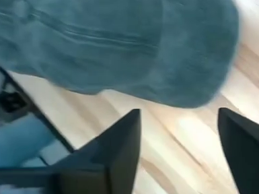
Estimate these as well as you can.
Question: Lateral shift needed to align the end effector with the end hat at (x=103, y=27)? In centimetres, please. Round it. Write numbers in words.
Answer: Left: six centimetres.

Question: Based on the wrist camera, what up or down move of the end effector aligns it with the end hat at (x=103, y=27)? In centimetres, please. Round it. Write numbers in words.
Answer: Up: three centimetres.

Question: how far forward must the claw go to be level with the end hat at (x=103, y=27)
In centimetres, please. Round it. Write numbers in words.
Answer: Eleven centimetres.

